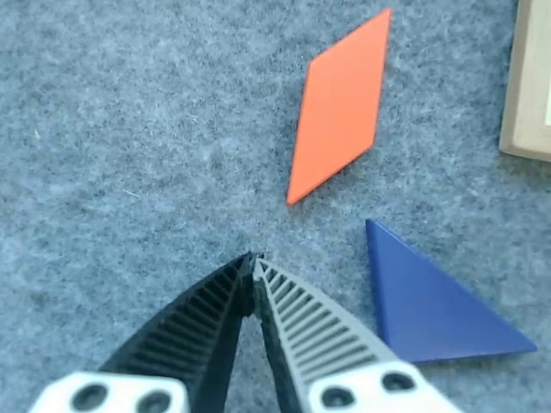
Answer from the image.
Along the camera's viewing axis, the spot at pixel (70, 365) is five inches out.
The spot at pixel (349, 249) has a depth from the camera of five inches.
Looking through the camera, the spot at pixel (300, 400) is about three inches away.
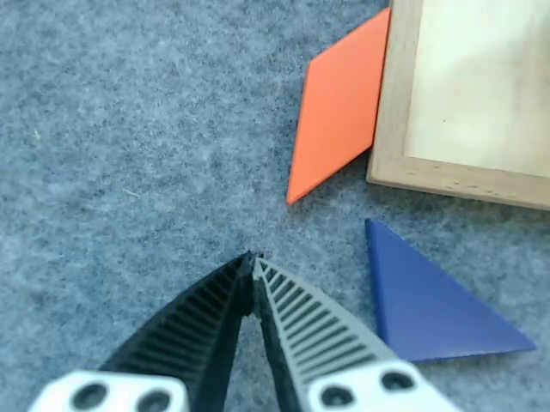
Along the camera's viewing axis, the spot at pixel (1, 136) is five inches out.
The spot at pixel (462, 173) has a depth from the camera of five inches.
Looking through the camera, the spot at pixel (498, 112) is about five inches away.
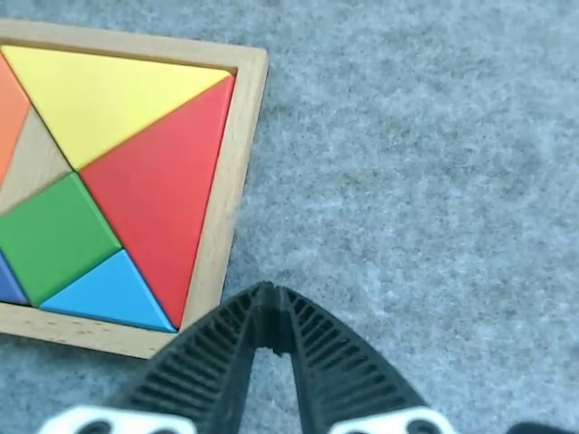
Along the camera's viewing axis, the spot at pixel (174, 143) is six inches out.
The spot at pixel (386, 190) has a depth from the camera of six inches.
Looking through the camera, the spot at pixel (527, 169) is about six inches away.
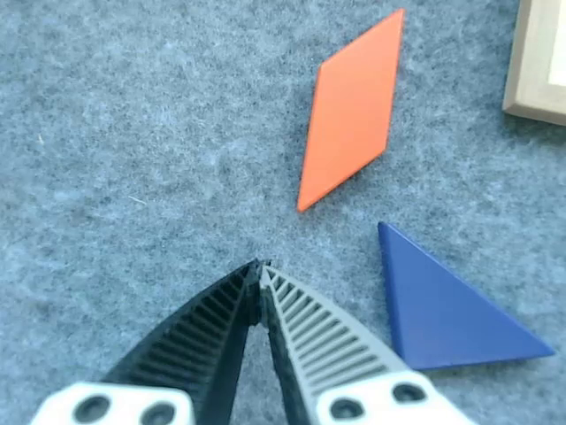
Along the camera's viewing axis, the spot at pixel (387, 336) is five inches out.
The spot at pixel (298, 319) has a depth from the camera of four inches.
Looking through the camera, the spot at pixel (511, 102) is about five inches away.
